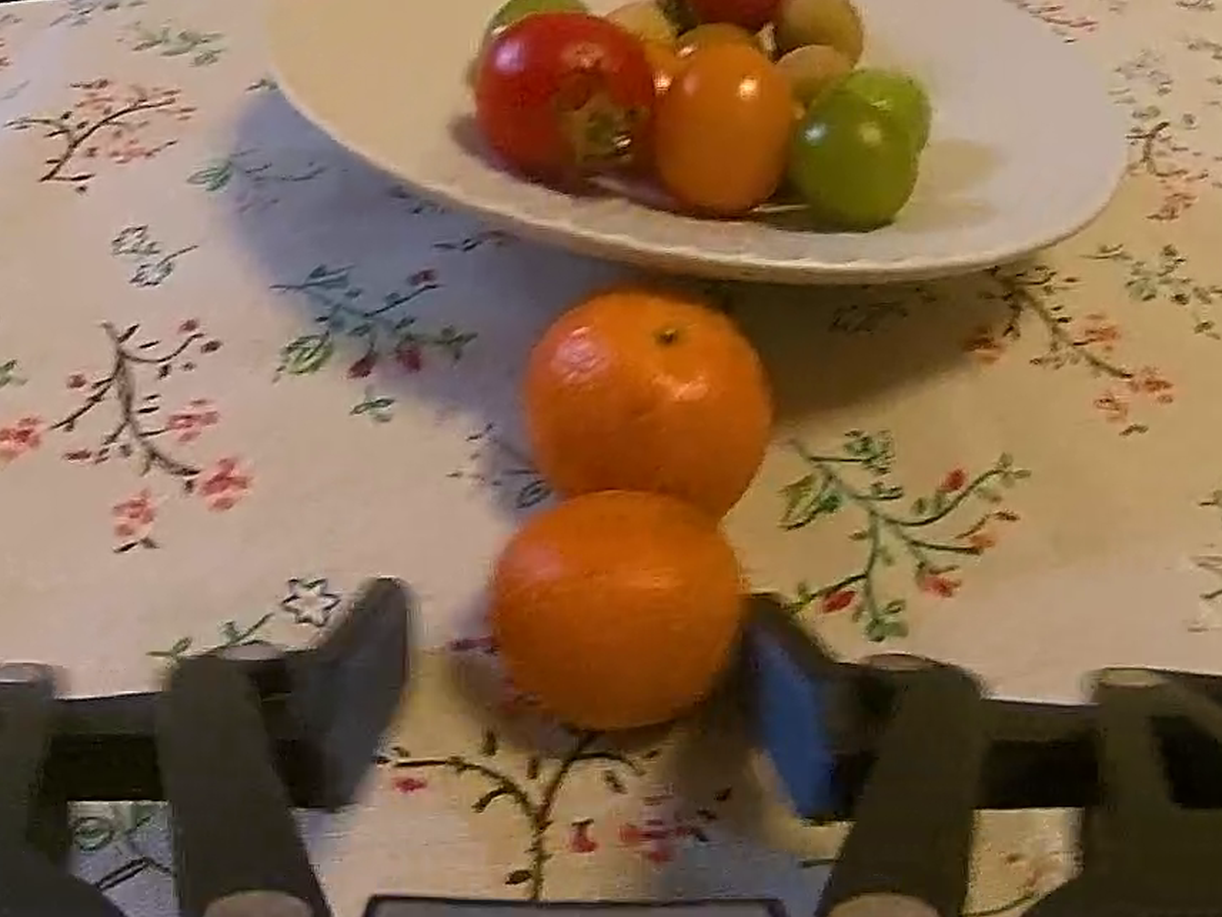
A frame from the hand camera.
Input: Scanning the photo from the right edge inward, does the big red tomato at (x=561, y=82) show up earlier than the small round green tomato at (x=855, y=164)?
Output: no
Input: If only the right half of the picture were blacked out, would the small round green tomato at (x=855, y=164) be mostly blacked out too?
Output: yes
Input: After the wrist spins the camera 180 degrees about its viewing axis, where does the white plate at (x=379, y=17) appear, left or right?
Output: right
